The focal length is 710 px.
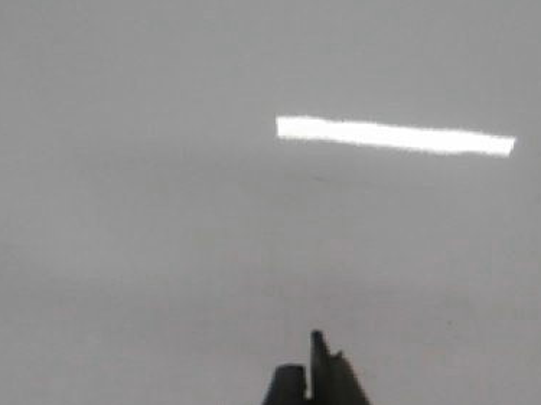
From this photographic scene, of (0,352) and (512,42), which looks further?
(0,352)

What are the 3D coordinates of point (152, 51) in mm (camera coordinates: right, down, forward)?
(-56, -72, 344)

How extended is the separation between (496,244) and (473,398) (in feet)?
0.256

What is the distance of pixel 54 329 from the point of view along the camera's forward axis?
362 mm

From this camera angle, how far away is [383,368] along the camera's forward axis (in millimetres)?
349

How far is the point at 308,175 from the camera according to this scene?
0.342 meters

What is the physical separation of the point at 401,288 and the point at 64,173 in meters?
0.175

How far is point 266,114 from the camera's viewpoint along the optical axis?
341 millimetres

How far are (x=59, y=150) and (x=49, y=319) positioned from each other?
85 mm

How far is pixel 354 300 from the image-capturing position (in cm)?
34.6

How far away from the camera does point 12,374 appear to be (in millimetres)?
367

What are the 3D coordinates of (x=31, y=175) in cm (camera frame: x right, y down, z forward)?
(-11.7, -1.3, 35.6)

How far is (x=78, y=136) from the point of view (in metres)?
0.352

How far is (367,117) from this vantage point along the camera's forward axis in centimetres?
33.7

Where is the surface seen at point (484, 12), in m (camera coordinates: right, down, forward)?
(0.099, -0.088, 0.328)

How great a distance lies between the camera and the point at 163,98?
34.5 cm

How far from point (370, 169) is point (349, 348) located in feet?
0.293

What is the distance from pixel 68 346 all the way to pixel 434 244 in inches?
7.47

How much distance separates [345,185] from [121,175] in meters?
0.109
